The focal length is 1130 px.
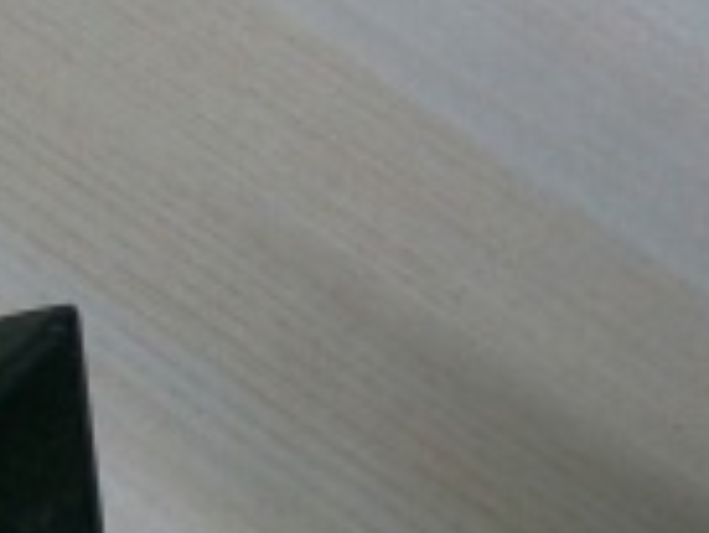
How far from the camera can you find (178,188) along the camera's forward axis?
15.8 cm

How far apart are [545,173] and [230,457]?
2.20 inches

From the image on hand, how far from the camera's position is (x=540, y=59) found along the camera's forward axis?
0.499ft

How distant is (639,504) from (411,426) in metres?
0.031

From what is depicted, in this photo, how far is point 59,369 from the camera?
89 millimetres

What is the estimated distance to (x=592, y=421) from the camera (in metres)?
0.142

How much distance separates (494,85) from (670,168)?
0.026 metres

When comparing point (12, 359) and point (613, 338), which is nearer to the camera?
point (12, 359)

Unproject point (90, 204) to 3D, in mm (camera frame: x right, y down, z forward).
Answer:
(-35, -8, 160)

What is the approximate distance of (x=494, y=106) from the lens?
0.152 m

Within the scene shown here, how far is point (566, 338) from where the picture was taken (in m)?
0.145

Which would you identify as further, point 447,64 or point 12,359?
point 447,64

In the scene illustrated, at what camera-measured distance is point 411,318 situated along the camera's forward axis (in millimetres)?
149

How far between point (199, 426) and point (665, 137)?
0.073 m

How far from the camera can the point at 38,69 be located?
16.5 cm

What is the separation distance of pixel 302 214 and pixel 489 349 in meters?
0.031

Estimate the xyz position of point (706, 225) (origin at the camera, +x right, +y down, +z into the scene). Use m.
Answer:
(0.047, -0.005, 0.144)

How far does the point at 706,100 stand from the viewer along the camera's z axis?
147 mm

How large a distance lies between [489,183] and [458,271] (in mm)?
13

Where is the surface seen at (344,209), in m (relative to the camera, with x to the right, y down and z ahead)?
(-0.001, -0.008, 0.153)
